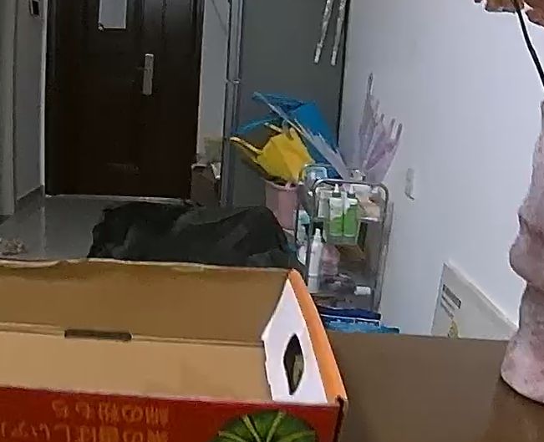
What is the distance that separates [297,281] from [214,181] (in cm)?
375.5

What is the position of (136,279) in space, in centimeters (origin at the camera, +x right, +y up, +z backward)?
(-11.3, -4.8, -51.2)

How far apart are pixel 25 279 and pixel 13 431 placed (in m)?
0.235

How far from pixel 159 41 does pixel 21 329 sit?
433.5 centimetres

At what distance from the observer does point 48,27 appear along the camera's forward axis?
14.532 ft

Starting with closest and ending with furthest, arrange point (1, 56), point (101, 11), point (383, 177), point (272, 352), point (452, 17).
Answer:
point (272, 352), point (452, 17), point (383, 177), point (1, 56), point (101, 11)

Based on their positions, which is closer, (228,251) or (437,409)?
(437,409)

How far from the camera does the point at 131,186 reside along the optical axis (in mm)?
4769

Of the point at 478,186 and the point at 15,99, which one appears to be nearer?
the point at 478,186

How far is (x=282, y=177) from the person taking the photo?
2654mm

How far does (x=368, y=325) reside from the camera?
6.152 ft

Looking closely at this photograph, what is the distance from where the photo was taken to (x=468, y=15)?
1451 mm

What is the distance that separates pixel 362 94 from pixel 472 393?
219.4cm

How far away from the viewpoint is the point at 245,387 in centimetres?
46.0

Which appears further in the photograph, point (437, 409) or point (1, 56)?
point (1, 56)

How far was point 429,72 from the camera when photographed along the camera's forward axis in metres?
1.744

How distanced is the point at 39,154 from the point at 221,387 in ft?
14.965

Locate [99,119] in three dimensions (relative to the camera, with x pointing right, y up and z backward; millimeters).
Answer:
(-1295, 807, -4626)

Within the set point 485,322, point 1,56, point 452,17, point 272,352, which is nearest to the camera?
point 272,352

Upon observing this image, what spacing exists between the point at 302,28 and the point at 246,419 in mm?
2841

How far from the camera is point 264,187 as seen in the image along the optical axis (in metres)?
2.935

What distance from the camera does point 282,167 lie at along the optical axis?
8.675ft

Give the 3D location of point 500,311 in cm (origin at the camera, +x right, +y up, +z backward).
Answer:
(46.2, -16.7, -118.8)
